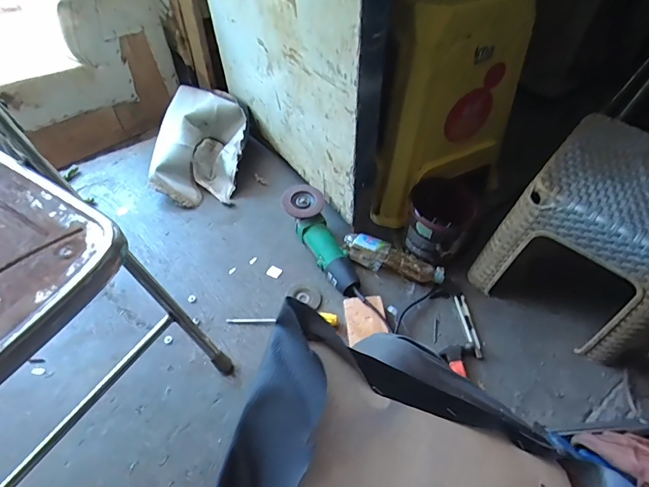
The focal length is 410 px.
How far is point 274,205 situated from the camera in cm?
100.4

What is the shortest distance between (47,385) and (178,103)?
76.9 cm

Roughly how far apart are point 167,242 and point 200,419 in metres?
0.413

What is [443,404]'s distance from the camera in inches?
15.12

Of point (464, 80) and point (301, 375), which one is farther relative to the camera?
point (464, 80)

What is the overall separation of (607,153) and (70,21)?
1.283 meters

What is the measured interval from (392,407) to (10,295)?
37.8cm

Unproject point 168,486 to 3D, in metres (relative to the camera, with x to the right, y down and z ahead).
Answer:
(-0.250, 0.390, 0.656)

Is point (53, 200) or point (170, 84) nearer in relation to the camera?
point (53, 200)

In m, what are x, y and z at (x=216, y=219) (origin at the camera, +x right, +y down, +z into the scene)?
(-0.261, -0.057, 0.991)

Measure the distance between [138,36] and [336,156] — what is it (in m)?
0.789

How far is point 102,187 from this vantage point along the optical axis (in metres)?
1.039

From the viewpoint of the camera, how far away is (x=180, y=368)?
0.769 m

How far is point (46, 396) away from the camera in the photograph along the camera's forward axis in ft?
2.439

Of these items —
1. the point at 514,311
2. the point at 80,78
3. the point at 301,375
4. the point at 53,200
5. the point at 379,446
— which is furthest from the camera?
the point at 80,78

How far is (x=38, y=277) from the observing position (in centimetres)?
40.8

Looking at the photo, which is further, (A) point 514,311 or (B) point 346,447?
(A) point 514,311

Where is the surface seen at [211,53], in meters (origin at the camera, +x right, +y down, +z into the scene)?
(-0.317, -0.534, 1.150)

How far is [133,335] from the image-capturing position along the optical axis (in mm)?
817

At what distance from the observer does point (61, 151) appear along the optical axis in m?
1.228

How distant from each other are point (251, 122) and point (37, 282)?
83.4cm

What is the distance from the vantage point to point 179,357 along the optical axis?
78.2cm

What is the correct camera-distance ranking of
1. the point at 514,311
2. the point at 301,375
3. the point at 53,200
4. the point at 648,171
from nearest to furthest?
the point at 301,375 → the point at 53,200 → the point at 648,171 → the point at 514,311
